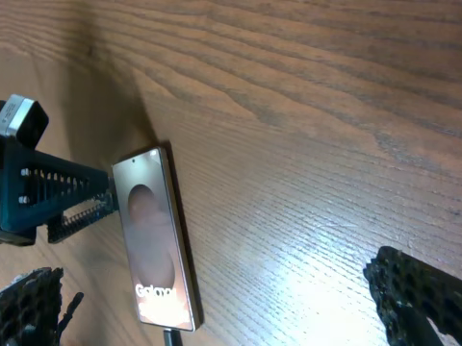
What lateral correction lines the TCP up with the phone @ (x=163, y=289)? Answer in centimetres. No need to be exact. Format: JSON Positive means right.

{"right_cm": -4}

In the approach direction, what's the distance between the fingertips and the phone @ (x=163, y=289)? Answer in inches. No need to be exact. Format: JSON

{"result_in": 5}

